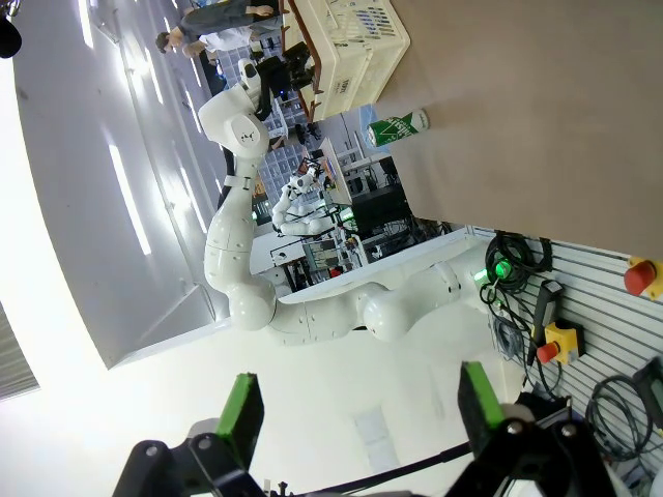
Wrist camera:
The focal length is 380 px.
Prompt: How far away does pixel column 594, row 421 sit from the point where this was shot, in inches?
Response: about 24.9 inches

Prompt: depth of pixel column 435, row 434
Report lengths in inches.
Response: about 50.4 inches

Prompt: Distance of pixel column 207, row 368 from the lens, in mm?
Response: about 1290 millimetres

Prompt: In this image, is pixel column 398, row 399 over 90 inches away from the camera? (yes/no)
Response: no

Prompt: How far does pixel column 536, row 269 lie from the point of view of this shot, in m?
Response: about 0.728 metres

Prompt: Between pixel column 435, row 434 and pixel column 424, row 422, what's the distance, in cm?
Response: about 7.6 centimetres

